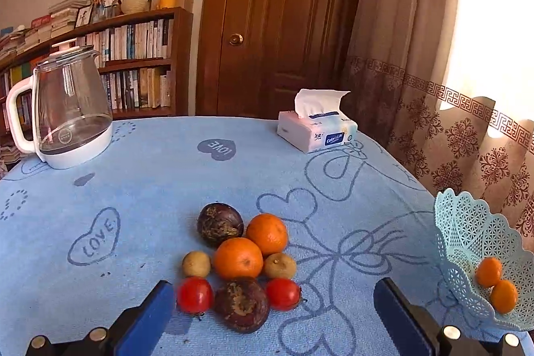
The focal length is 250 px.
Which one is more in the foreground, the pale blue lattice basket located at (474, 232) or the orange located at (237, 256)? The orange
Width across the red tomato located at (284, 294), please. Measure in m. About 0.025 m
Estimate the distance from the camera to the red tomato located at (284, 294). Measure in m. About 0.178 m
